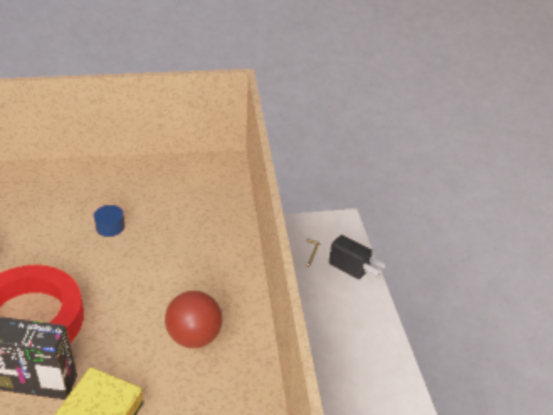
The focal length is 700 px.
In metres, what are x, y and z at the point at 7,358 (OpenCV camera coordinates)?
(-0.238, 0.134, 0.600)

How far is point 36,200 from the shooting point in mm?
847

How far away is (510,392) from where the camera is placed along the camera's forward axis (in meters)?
1.628

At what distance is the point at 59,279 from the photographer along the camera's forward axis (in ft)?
2.347

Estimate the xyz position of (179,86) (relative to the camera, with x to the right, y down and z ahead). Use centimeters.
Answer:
(-12.2, -15.0, 87.1)

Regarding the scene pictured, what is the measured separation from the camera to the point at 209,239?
2.655 ft

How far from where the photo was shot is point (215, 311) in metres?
0.666

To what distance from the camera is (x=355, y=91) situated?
2605 mm

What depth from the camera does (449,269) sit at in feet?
6.306

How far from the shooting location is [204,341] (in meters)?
0.662

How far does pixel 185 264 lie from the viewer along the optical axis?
0.776m

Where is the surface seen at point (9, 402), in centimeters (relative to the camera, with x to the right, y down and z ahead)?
(-24.7, 18.0, 62.6)
